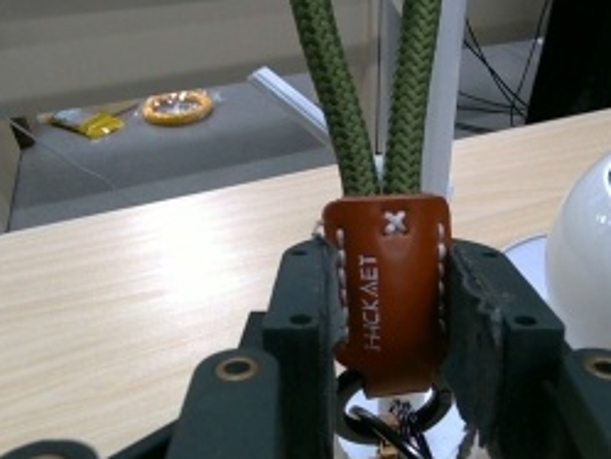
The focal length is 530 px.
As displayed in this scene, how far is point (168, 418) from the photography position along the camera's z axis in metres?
0.256

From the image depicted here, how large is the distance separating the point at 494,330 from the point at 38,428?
0.816ft

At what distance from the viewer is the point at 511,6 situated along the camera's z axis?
1.635 metres

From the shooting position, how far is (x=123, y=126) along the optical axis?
2.093 meters

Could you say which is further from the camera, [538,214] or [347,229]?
[538,214]

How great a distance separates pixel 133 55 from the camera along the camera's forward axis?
1339 mm

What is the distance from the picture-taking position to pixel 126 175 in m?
1.769

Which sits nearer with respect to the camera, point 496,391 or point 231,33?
point 496,391

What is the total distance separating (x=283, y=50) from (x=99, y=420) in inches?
51.61

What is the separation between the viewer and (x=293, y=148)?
190.7cm

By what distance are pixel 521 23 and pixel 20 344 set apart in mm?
1777

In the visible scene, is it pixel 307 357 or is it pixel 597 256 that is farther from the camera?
pixel 597 256

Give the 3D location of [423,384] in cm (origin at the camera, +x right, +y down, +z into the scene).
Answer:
(2.2, 2.9, 9.9)

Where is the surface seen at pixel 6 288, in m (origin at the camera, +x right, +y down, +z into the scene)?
(-0.185, 0.037, 0.345)

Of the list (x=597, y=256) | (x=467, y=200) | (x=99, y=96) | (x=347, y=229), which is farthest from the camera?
(x=99, y=96)

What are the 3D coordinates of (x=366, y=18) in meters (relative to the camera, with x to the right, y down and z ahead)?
(0.169, -0.573, 1.453)

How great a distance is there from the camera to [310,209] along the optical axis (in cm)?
40.6

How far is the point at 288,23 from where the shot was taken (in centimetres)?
140.6

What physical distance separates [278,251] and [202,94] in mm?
1955

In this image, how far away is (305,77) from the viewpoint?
1.489m

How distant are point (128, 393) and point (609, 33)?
1404 mm

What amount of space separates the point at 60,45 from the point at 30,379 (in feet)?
3.910

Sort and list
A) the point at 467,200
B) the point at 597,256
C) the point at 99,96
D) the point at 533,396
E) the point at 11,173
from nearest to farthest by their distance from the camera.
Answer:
the point at 533,396 < the point at 597,256 < the point at 467,200 < the point at 99,96 < the point at 11,173
